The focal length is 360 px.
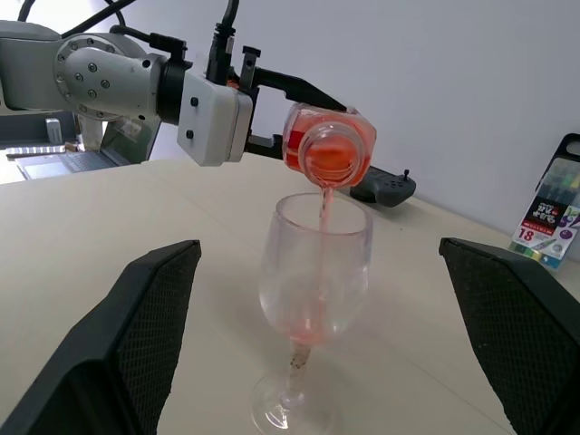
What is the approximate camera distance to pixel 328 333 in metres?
0.217

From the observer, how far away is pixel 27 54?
228 millimetres

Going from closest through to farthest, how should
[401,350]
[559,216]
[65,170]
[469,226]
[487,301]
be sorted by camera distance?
[487,301]
[401,350]
[559,216]
[469,226]
[65,170]

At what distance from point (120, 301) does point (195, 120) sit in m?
0.162

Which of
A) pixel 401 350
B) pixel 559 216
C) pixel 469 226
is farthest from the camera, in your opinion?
pixel 469 226

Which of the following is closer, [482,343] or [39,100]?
[482,343]

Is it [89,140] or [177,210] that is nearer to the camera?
[177,210]

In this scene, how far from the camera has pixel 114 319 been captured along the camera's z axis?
62 mm

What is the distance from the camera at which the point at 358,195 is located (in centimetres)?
65.5

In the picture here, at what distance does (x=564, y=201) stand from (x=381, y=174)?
0.886 ft

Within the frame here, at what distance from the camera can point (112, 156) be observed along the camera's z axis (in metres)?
0.997

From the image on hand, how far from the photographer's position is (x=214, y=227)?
1.662 ft

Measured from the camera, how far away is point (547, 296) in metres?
0.066

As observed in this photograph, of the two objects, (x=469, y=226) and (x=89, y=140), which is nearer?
(x=469, y=226)

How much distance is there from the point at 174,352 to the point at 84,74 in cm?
21.7

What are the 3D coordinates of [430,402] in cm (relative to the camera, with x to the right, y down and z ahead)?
(11.8, 15.1, 29.0)

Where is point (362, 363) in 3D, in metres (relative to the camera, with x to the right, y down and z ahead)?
(0.068, 0.131, 0.318)

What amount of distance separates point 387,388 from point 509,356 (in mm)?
256

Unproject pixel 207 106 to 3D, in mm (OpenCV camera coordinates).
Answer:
(-44, -62, 198)

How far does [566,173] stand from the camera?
493 mm

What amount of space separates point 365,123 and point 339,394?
0.699 ft

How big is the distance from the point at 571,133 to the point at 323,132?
0.490 meters

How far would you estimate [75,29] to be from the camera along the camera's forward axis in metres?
0.242
